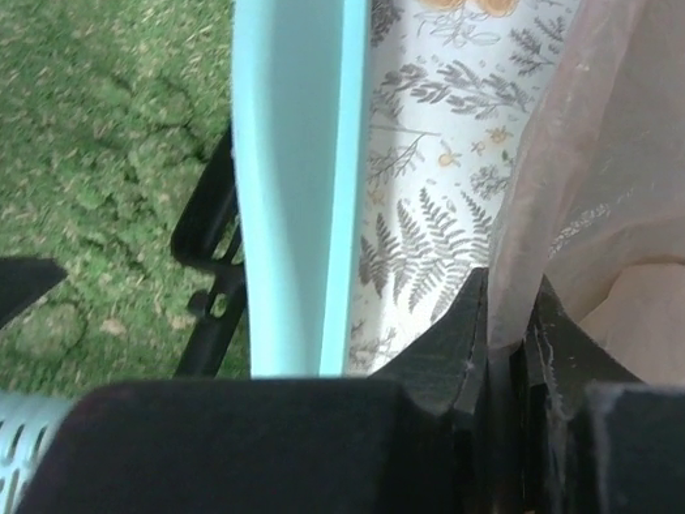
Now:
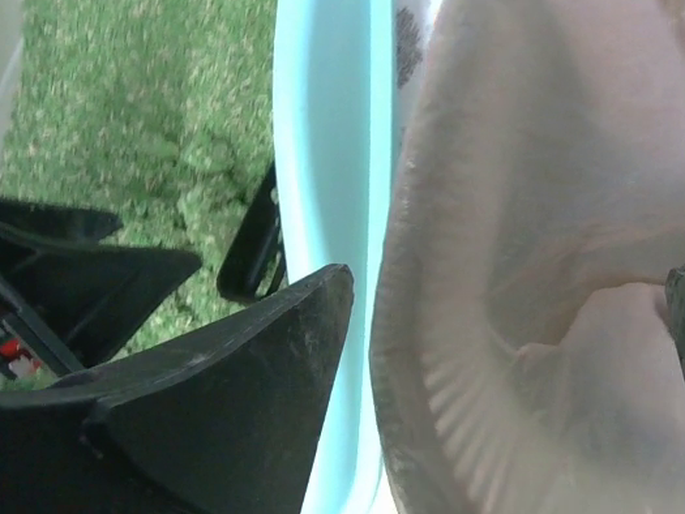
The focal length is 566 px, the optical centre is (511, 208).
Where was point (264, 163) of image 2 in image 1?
[224, 118]
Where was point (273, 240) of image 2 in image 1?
[232, 200]
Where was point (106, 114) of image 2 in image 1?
[49, 50]
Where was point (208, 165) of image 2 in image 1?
[163, 115]
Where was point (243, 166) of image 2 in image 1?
[201, 120]
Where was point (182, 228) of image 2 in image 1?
[133, 182]
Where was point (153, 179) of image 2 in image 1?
[102, 126]
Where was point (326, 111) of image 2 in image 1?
[290, 78]
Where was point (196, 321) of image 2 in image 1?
[148, 280]
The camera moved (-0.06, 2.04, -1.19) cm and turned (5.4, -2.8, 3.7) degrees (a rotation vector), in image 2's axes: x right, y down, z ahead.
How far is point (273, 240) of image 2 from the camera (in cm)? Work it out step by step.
In image 1: (232, 200)
Lens distortion: small
Without the rotation = (232, 200) rotated by (-5.4, 2.8, -3.7) degrees = (266, 270)
Shift in y = 270 - 240 = 30 px
Pixels from centre = 270 - 208 = 62 px
Depth = (focal length × move down - pixels from centre × move ahead) / shift = (566 × 2.04 - 62 × (-1.19)) / 30 = (1154.64 - (-73.78)) / 30 = 1228.42 / 30 = 40.9 cm
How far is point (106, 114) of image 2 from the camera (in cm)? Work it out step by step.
In image 1: (49, 50)
Lens distortion: too large to triangulate
Depth ≈ 43.7 cm
